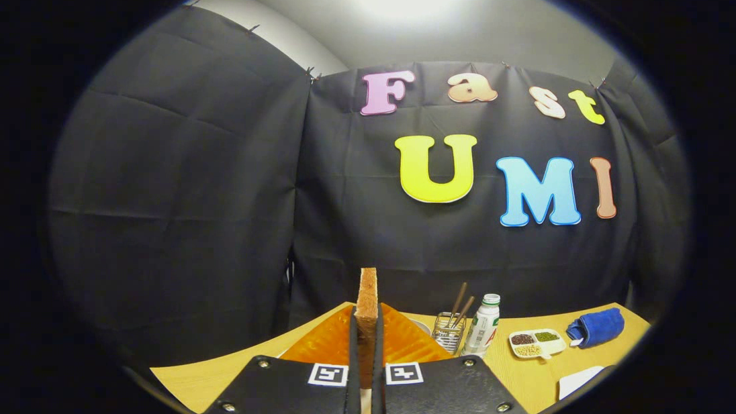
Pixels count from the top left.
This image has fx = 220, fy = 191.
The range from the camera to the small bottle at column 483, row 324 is 0.33 m.
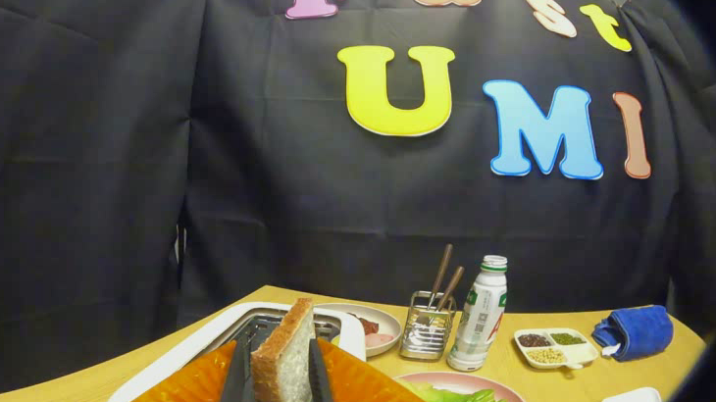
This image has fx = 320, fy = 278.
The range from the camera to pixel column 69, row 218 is 0.48 m.
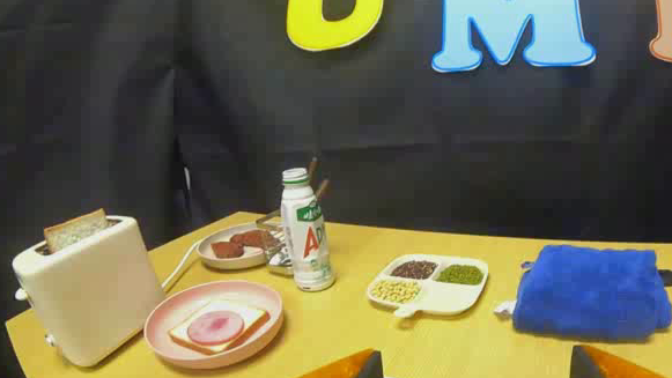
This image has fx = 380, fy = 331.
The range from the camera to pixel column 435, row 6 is 0.73 m.
